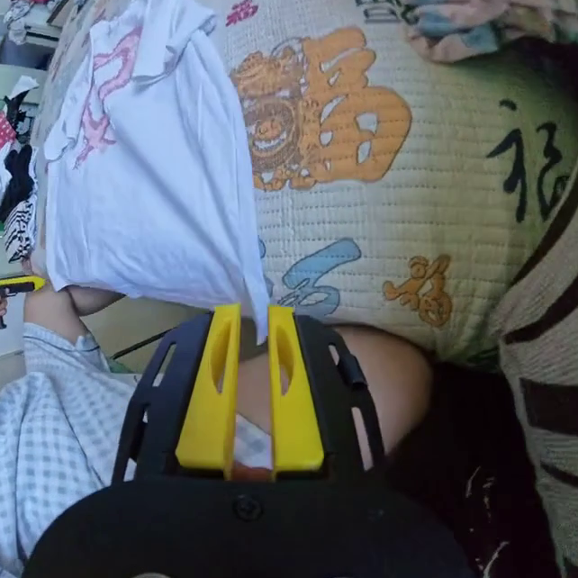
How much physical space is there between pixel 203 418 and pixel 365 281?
0.200m

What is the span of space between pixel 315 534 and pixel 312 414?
0.035 m

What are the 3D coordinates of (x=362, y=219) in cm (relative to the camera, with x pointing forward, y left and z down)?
(22.5, -6.7, -6.4)

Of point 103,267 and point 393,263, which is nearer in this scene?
point 393,263

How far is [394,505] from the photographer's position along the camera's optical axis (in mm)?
42

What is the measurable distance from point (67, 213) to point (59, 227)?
6.8 cm

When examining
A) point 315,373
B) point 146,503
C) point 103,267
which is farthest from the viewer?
point 103,267

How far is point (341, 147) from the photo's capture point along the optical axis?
213mm

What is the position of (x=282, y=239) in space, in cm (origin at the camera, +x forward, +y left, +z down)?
(25.8, 0.6, -5.0)

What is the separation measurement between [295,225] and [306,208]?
2.0cm

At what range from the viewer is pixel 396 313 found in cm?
22.8

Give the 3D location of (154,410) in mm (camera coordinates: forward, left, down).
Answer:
(62, 39, 36)

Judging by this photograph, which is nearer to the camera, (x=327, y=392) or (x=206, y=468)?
(x=206, y=468)

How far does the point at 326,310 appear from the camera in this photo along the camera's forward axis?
252 mm

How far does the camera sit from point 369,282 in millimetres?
232

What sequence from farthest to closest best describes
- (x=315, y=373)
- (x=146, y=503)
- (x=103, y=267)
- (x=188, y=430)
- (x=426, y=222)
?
(x=103, y=267) → (x=426, y=222) → (x=315, y=373) → (x=188, y=430) → (x=146, y=503)

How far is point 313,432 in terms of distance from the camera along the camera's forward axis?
0.063 m

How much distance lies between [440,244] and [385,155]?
0.088 m

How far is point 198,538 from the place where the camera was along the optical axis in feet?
0.104

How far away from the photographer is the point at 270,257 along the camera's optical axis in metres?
0.266

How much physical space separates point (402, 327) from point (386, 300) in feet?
0.101

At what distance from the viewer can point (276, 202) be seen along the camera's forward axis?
25.1cm
